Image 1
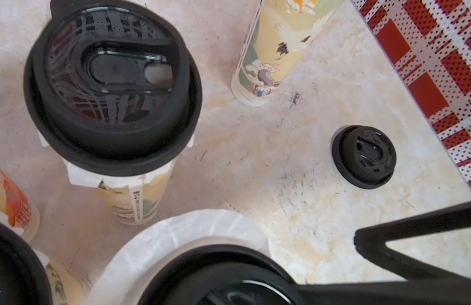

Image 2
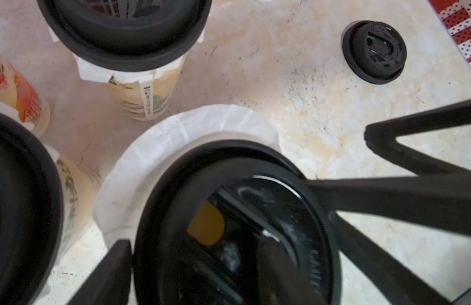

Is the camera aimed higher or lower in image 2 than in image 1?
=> lower
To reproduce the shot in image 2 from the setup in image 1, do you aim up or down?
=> down
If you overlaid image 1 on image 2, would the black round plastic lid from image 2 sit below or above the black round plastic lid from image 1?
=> above
